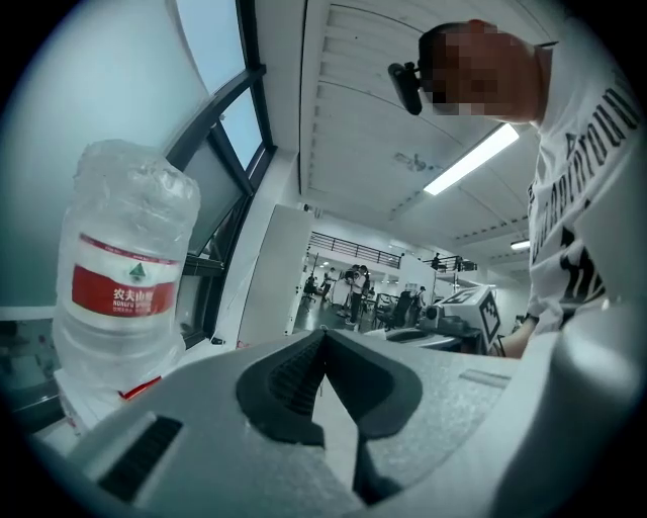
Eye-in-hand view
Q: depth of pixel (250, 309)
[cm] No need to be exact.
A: 131
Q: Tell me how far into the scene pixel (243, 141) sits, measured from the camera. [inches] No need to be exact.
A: 45
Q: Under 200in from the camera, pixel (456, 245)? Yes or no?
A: Yes
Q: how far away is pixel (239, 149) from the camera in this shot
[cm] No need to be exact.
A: 116
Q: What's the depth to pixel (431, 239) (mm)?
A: 3174
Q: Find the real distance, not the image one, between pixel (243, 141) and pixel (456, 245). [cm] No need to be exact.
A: 464
